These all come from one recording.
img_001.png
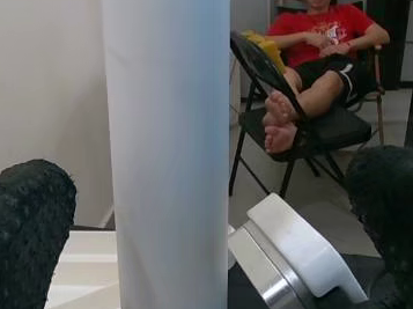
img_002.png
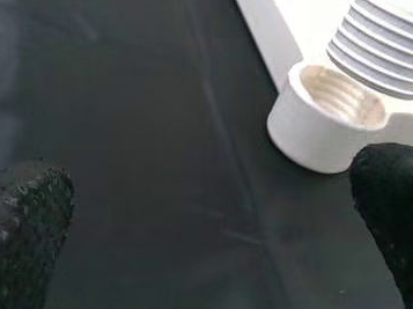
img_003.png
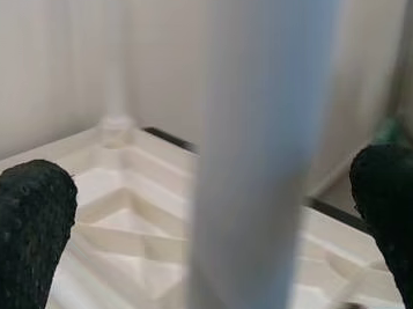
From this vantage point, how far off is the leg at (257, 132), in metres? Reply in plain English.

Along the camera's viewing axis, the leg at (257, 132) is 0.093 meters out.

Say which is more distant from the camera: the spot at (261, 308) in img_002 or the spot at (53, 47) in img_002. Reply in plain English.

When the spot at (261, 308) in img_002 and the spot at (53, 47) in img_002 are compared by camera distance, the farther is the spot at (53, 47) in img_002.

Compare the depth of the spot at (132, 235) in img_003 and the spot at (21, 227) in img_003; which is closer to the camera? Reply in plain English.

In the comparison between the spot at (132, 235) in img_003 and the spot at (21, 227) in img_003, the closer to the camera is the spot at (21, 227) in img_003.

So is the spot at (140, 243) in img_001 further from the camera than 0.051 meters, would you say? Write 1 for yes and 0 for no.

1

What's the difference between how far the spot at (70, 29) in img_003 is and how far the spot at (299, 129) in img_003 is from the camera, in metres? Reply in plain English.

Along the depth axis, the spot at (70, 29) in img_003 lies beyond the spot at (299, 129) in img_003 by 0.584 meters.

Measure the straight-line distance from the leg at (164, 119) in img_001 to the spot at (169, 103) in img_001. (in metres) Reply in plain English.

A string stretched from the leg at (164, 119) in img_001 to the spot at (169, 103) in img_001 would measure 0.004 meters.

